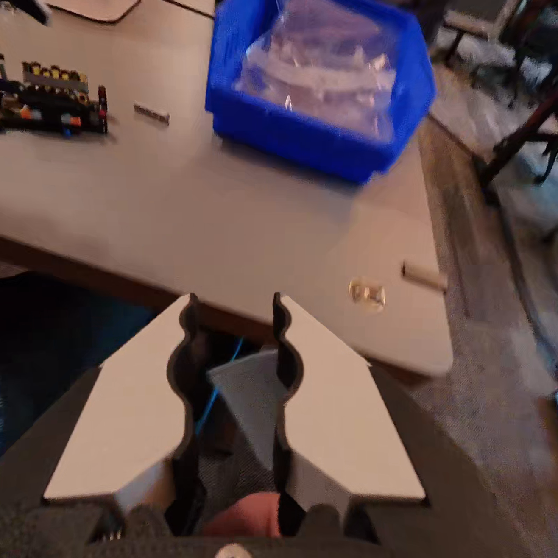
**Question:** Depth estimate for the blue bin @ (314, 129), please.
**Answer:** 37.6 cm

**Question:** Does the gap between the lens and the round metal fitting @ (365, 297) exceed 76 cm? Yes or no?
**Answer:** no

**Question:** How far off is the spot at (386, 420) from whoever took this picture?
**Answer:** 7.7 cm

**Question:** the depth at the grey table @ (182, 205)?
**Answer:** 31.4 cm

